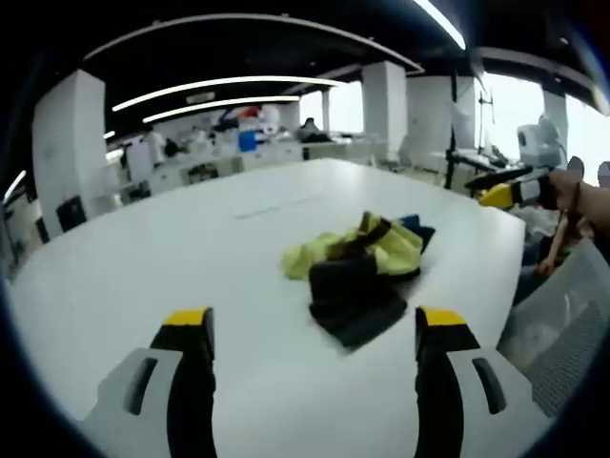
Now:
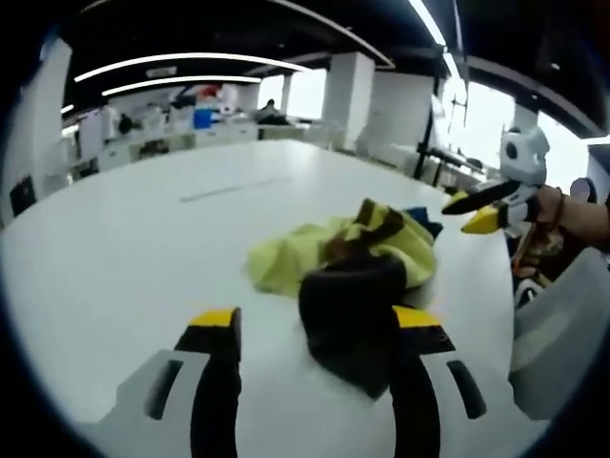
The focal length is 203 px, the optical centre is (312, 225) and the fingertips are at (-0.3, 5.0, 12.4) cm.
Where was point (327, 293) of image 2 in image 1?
[323, 274]
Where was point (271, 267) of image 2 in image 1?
[295, 262]
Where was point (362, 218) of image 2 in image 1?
[363, 227]
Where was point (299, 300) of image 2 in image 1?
[310, 282]
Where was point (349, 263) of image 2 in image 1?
[342, 256]
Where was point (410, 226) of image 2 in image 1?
[395, 230]
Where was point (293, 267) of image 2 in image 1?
[309, 262]
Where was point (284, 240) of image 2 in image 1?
[305, 244]
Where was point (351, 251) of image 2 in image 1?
[346, 249]
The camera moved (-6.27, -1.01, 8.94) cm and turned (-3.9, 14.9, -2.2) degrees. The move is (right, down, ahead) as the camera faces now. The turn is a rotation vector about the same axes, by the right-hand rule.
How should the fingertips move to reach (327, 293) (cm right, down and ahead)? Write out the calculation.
Match in image 1: (323, 274)
Lens distortion: small
With the camera's turn undone = (323, 274) rotated by (3.9, -14.9, 2.2) degrees = (268, 260)
Parallax in x = 268 − 327 = -59 px
Pixels from centre = 268 − 312 = -44 px
Depth = (focal length × move right − pixels from centre × move ahead) / parallax = (203 × (-6.27) − (-44) × 8.94) / (-59) = (-1272.81 − (-393.36)) / (-59) = -879.45 / (-59) = 14.9 cm
Right of the camera ≈ 1.1 cm
Down from the camera ≈ 5.2 cm
From the fingertips = (right, down, depth) − fingertips = (1.1, 5.2, 14.9) − (-0.3, 5.0, 12.4) = (1.4, 0.2, 2.5) cm
Is that point where the fingertips would close? no
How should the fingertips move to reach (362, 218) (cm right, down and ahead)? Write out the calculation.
Match in image 1: (363, 227)
Lens distortion: small
With the camera's turn undone = (363, 227) rotated by (3.9, -14.9, 2.2) degrees = (309, 214)
Parallax in x = 309 − 362 = -53 px
Pixels from centre = 309 − 312 = -3 px
Depth = (focal length × move right − pixels from centre × move ahead) / parallax = (203 × (-6.27) − (-3) × 8.94) / (-53) = (-1272.81 − (-26.82)) / (-53) = -1245.99 / (-53) = 23.5 cm
Right of the camera ≈ 5.9 cm
Down from the camera ≈ -0.7 cm
From the fingertips = (right, down, depth) − fingertips = (5.9, -0.7, 23.5) − (-0.3, 5.0, 12.4) = (6.2, -5.7, 11.1) cm
Is that point where the fingertips would close? no
